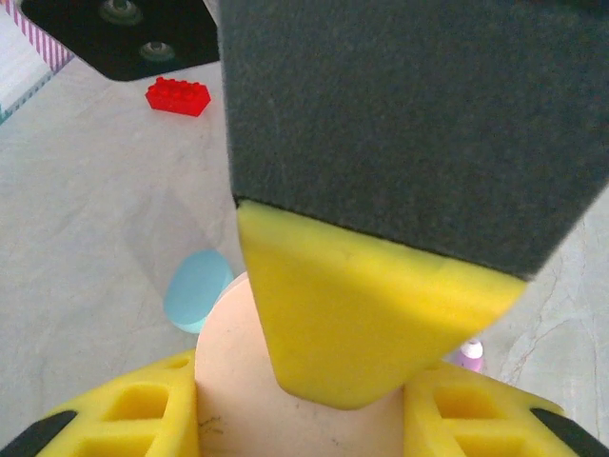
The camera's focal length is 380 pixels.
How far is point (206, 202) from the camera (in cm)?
33.9
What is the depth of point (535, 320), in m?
0.248
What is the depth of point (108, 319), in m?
0.284
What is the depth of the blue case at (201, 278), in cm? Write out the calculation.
Physical size ~ 5.8 cm
Edges: (173, 323), (218, 252)
Size in pixels = sqrt((218 - 173)**2 + (323 - 252)**2) = 84 px
Depth = focal length * physical size / size in pixels = 380 * 5.8 / 84 = 26.2 cm
